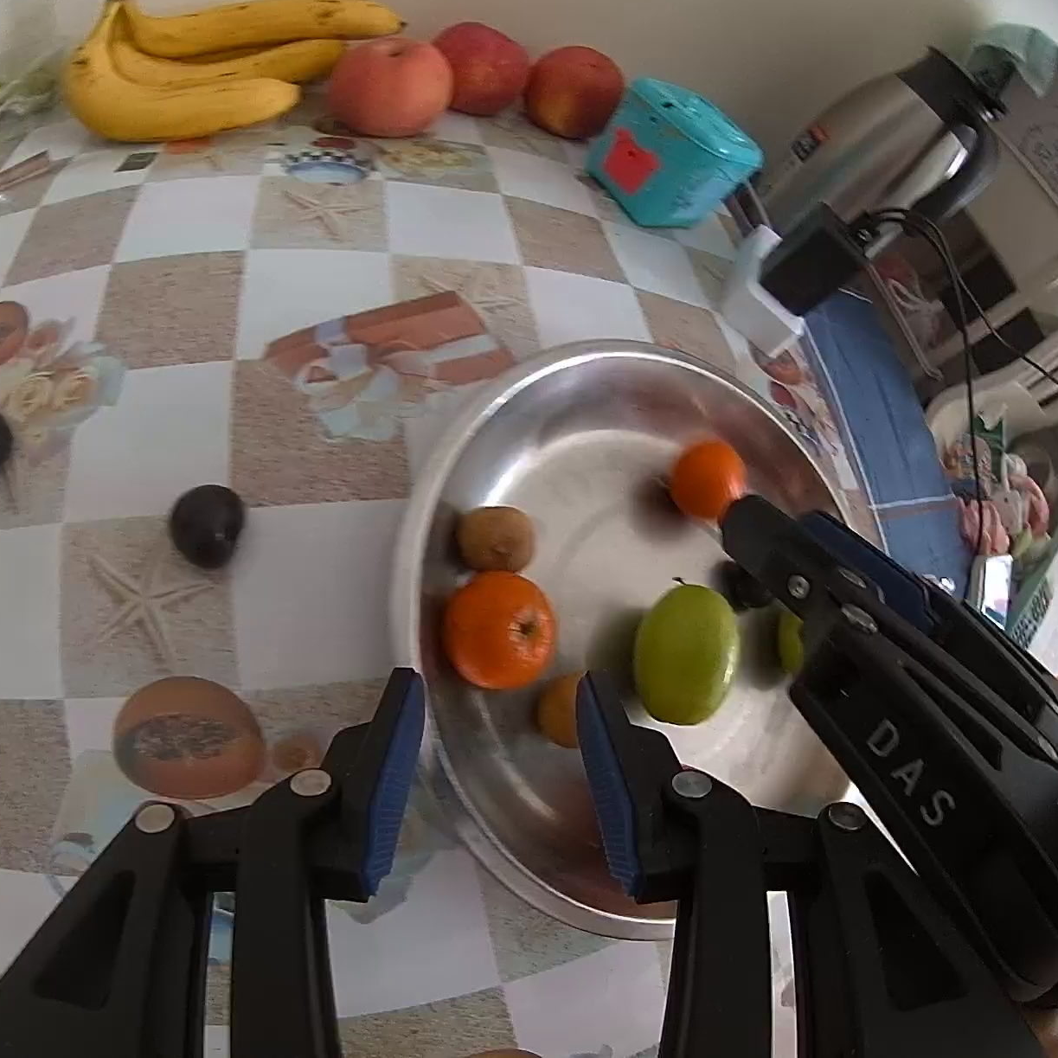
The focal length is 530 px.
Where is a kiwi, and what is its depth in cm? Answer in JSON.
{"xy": [492, 536], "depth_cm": 17.0}
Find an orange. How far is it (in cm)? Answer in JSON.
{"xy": [496, 626], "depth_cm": 15.4}
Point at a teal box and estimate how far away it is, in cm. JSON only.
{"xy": [670, 157], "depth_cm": 23.9}
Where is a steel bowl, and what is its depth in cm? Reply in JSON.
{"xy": [573, 439], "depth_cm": 21.2}
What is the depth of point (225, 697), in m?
0.147
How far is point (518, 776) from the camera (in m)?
0.168
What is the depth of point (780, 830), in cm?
6.6
